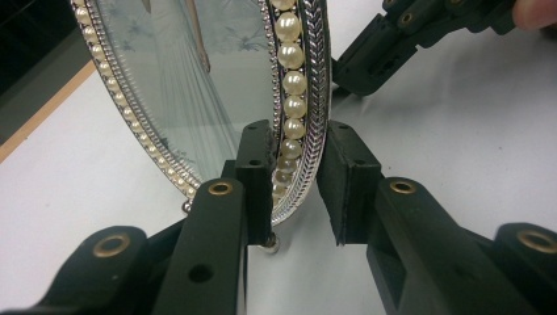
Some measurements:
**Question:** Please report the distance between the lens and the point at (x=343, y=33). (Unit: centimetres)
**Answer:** 24.3 cm

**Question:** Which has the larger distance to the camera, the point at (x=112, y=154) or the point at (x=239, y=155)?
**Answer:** the point at (x=112, y=154)

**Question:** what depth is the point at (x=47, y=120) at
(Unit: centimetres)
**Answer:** 34.0 cm

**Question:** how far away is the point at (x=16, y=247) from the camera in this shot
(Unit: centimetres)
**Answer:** 22.0 cm

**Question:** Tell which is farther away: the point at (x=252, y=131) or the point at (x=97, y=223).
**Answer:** the point at (x=97, y=223)

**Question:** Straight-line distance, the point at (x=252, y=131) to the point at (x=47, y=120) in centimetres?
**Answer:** 36.0 cm

